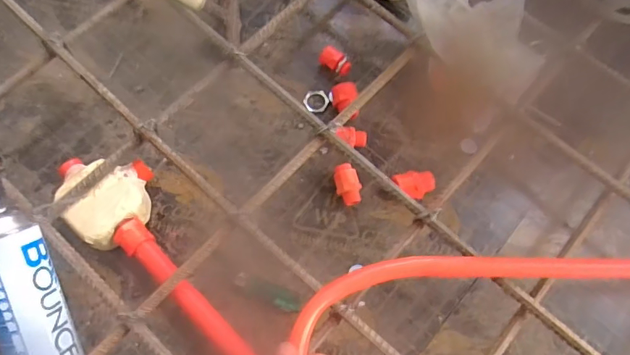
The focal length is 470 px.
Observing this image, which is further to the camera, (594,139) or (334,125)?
(594,139)

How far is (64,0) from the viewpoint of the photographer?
0.678 meters

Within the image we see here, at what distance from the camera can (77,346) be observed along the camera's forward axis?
490 mm

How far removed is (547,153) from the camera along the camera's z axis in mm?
629

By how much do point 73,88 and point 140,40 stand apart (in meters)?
0.111

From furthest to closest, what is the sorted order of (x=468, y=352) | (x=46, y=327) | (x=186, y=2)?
(x=186, y=2)
(x=468, y=352)
(x=46, y=327)

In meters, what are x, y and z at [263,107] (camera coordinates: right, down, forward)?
(-0.070, -0.094, 0.635)

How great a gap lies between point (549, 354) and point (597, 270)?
0.129m

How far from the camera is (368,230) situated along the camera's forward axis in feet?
1.913

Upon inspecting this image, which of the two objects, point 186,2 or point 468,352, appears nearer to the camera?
point 468,352

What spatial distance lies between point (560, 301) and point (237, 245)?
1.285 feet

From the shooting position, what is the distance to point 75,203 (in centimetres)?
52.7

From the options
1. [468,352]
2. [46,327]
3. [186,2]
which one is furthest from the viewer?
[186,2]

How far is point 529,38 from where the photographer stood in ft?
2.160

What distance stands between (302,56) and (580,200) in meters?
0.420

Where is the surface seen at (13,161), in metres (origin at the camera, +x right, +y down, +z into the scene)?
(-0.380, -0.021, 0.596)

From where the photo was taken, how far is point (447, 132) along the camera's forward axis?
0.631 m

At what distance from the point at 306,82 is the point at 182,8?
0.603 ft

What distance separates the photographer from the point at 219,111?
63.2 cm

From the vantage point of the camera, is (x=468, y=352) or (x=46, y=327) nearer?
(x=46, y=327)

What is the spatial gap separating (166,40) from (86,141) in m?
0.180

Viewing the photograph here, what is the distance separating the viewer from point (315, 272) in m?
0.568

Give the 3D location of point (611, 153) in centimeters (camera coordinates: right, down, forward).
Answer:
(39.9, -3.3, 63.5)
